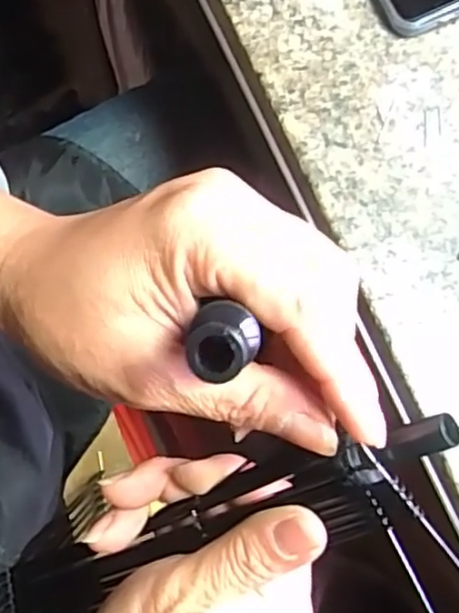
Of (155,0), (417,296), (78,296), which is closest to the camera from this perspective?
(78,296)

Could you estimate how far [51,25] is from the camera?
1.134 metres

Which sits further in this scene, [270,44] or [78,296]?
[270,44]

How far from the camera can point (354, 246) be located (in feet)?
0.975

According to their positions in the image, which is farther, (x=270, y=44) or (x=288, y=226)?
(x=270, y=44)

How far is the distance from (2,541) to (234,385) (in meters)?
0.191

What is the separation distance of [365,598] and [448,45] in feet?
2.112

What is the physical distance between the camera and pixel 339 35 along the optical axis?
1.048 ft

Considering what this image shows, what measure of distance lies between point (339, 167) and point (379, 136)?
2.6 cm

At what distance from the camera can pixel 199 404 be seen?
0.183 m

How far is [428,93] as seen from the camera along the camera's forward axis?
31.4 cm

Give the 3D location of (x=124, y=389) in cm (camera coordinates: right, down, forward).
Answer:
(-2.9, 2.3, 18.2)

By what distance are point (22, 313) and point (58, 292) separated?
0.053ft

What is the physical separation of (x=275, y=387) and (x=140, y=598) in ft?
0.291

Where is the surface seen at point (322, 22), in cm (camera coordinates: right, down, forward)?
(4.6, -14.2, 32.0)

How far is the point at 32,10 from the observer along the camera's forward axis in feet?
3.744

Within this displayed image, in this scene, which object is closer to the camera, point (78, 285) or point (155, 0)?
point (78, 285)

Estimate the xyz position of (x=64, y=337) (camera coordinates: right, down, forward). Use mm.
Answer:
(-46, 9, 184)

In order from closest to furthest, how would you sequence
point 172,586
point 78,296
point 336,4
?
point 78,296 → point 172,586 → point 336,4

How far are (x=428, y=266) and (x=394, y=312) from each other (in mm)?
27

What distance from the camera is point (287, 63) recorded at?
31.5 cm

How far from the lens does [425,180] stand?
11.96 inches

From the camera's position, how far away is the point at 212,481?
233 mm
